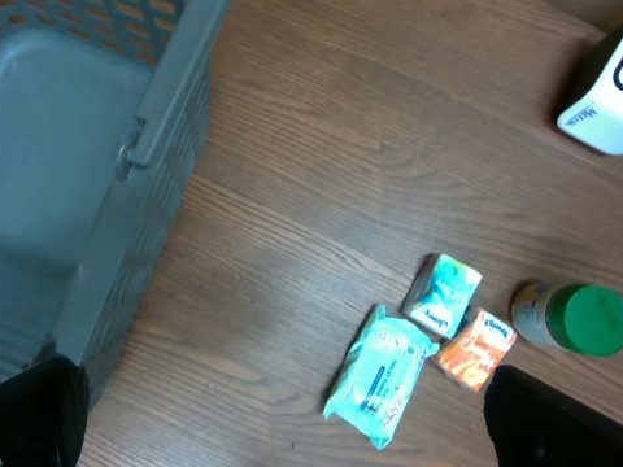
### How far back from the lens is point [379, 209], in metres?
0.47 metres

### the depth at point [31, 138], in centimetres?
40 centimetres

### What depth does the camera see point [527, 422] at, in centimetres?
8 centimetres

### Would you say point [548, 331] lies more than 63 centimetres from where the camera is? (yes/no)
no

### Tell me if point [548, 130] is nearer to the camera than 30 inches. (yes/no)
yes

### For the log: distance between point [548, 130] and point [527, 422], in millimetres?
509 millimetres

